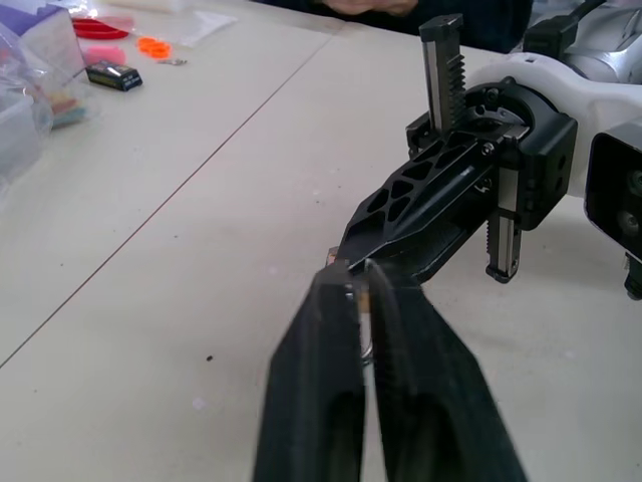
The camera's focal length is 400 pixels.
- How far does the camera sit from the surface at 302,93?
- The surface at 302,93 sits 43.1 cm from the camera.
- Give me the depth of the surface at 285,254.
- Measured from the camera, the surface at 285,254 is 25.9 cm away.
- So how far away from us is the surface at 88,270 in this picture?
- The distance between the lens and the surface at 88,270 is 23.0 cm.
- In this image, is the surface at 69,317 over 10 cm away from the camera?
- Yes.
